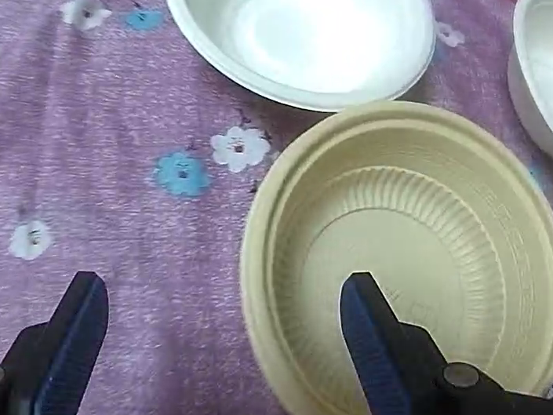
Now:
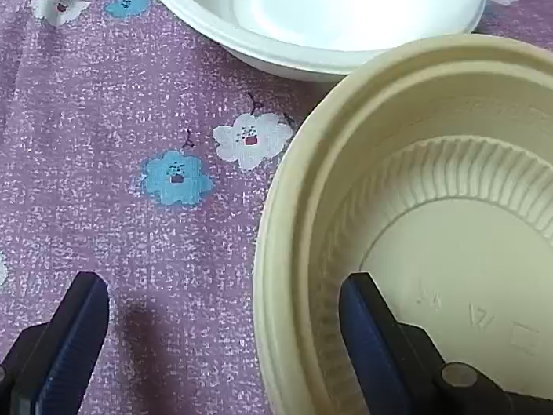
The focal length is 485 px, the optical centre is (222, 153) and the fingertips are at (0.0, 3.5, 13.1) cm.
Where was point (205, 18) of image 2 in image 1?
[213, 51]
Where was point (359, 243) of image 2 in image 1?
[307, 233]
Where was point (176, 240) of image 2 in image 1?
[182, 222]
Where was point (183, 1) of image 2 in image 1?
[196, 32]
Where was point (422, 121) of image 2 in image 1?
[368, 153]
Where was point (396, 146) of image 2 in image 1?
[347, 168]
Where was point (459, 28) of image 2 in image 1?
[406, 85]
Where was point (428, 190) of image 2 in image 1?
[366, 201]
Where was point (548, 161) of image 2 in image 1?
[461, 198]
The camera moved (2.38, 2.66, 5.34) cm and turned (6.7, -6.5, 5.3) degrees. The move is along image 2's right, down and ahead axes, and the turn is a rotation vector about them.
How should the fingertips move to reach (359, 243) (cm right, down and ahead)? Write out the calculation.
Same point in image 1: (307, 233)
Lens distortion: small
With the camera's turn undone = (307, 233) rotated by (-6.7, 6.5, -5.3) degrees = (378, 284)
Shift in y = 284 − 243 = 41 px
Pixels from centre = 284 − 153 = 131 px
Depth = (focal length × move down − pixels from centre × move ahead) / shift = (485 × 2.66 − 131 × 5.34) / 41 = (1290.1 − 699.54) / 41 = 590.56 / 41 = 14.4 cm
Right of the camera ≈ 4.2 cm
Down from the camera ≈ 2.8 cm
Offset = (right, down, depth) − fingertips = (4.2, 2.8, 14.4) − (0.0, 3.5, 13.1) = (4.2, -0.7, 1.3) cm
Is that point where the fingertips would close? maybe
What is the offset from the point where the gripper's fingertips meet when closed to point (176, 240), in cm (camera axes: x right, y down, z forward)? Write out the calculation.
Same point in image 1: (182, 222)
Lens distortion: small
With the camera's turn undone = (182, 222) rotated by (-6.7, 6.5, -5.3) degrees = (246, 282)
Shift in x = 246 − 176 = 70 px
Pixels from centre = 246 − 222 = 24 px
Depth = (focal length × move right − pixels from centre × move ahead) / shift = (485 × 2.38 − 24 × 5.34) / 70 = (1154.3 − 128.16) / 70 = 1026.14 / 70 = 14.7 cm
Right of the camera = (x − centre x) × depth / focal length = (176 − 222) × 14.7 / 485 = -1.4 cm
Down from the camera = (y − centre y) × depth / focal length = (240 − 153) × 14.7 / 485 = 2.6 cm
Offset = (right, down, depth) − fingertips = (-1.4, 2.6, 14.7) − (0.0, 3.5, 13.1) = (-1.4, -0.9, 1.6) cm
Is that point where the fingertips would close? no
